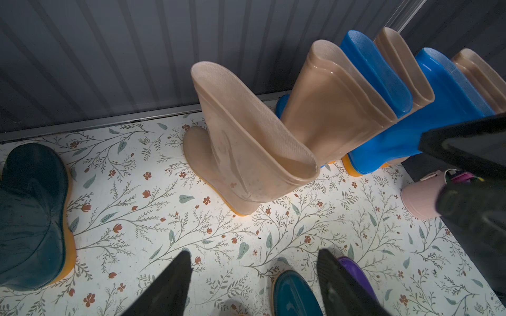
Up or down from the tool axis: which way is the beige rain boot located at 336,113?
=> Up
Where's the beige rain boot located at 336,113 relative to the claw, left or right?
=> Right
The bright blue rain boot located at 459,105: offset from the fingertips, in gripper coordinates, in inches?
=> 13.4 in to the right, 1.1 in up, 9.1 in forward
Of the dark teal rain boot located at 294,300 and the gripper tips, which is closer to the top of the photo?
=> The gripper tips
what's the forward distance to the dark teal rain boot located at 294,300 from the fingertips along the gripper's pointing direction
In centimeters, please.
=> 10.7 cm
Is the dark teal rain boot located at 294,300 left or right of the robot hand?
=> Right
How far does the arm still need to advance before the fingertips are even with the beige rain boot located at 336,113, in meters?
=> 0.207 m
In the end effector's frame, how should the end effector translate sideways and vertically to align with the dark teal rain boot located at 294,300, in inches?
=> 2.8 in to the right, 10.2 in down
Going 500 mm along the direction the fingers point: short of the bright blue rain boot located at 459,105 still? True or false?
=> False
